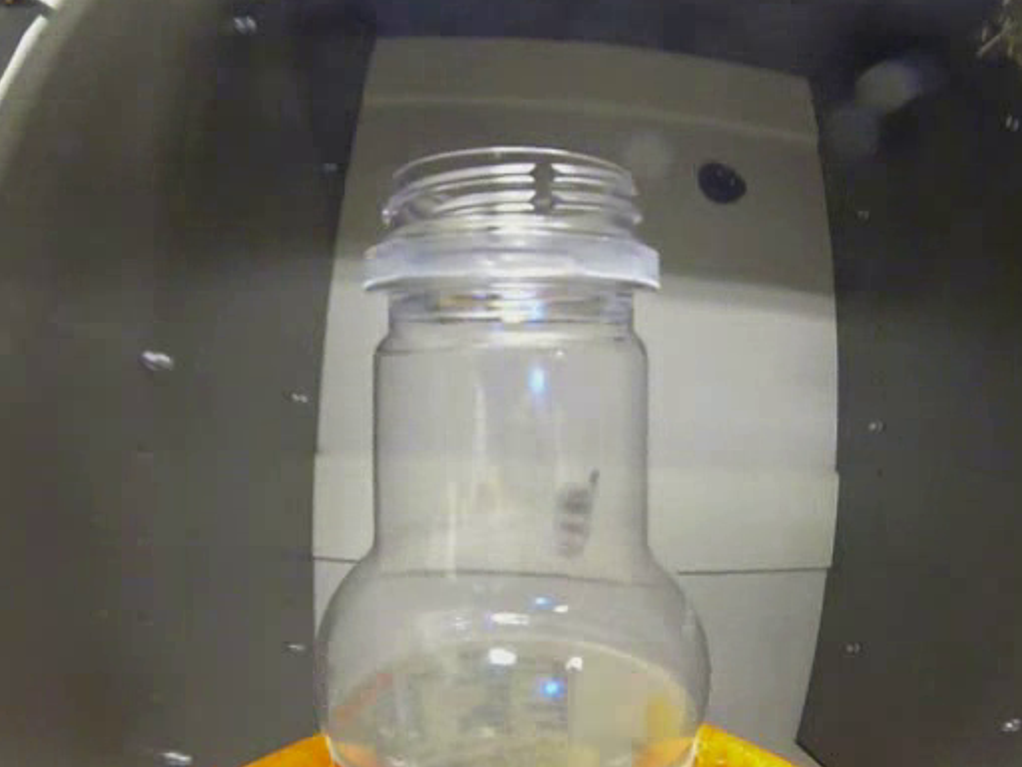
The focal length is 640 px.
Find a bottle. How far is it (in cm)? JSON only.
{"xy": [512, 676], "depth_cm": 8.0}
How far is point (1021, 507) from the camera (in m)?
0.209
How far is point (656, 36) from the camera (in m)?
0.361
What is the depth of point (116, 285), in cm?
15.2
